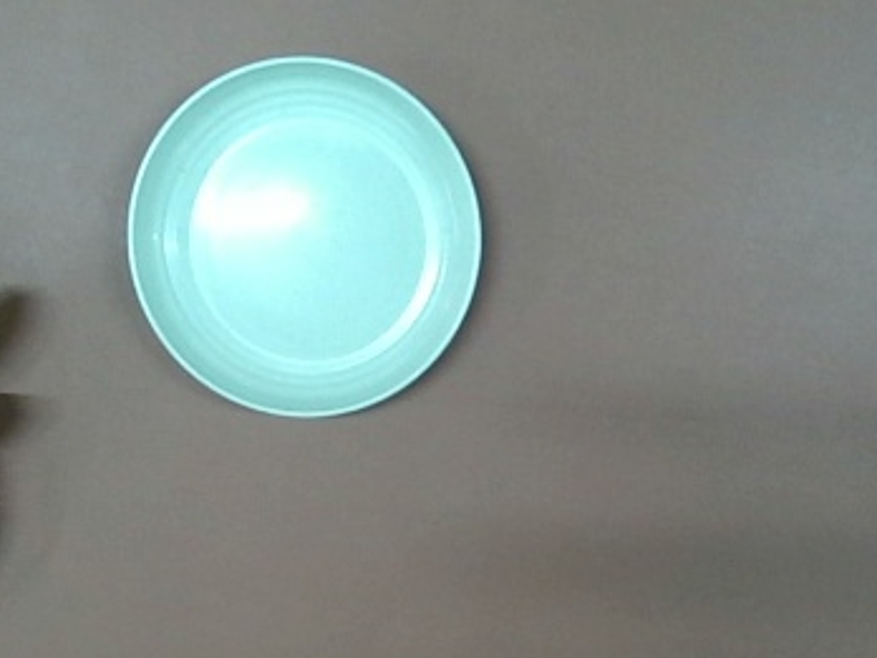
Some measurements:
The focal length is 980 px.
> How wide is the plate at (306,235), so I know how far to open the claw? I need it in millimetres. Leave out the unit.
199
> What is the depth value of the plate at (306,235)? I need it in millimetres. Leave out the unit.
567
